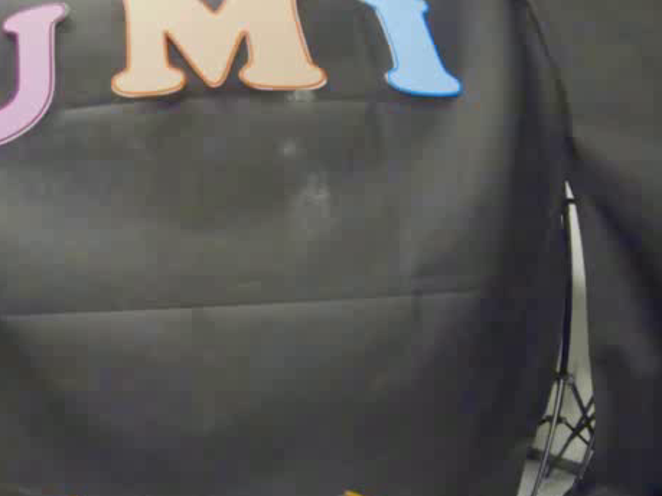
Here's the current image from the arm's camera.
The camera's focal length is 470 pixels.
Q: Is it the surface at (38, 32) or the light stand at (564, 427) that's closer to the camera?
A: The surface at (38, 32).
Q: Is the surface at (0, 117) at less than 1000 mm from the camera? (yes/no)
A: Yes.
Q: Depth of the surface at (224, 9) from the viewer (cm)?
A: 78.6 cm.
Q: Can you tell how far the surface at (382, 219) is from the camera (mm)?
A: 781 mm.
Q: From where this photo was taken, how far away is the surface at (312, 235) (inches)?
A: 29.4 in.
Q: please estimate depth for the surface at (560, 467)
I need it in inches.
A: 36.2 in.
